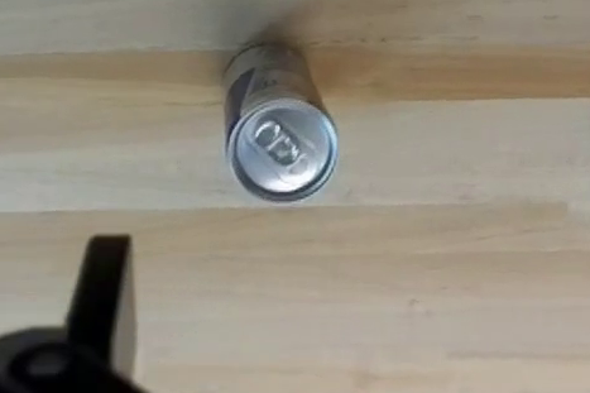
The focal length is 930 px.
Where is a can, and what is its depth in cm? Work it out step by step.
Pixel: (279, 124)
Edges: (227, 124), (331, 120)
Size in the image = sqrt((331 - 227)**2 + (124 - 120)**2) = 104 px
Real size ~ 4.9 cm
Depth = focal length * real size / size in the image = 930 * 4.9 / 104 = 43.8 cm
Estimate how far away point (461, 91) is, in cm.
55.6
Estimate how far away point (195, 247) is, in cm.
59.3
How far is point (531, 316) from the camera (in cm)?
60.7
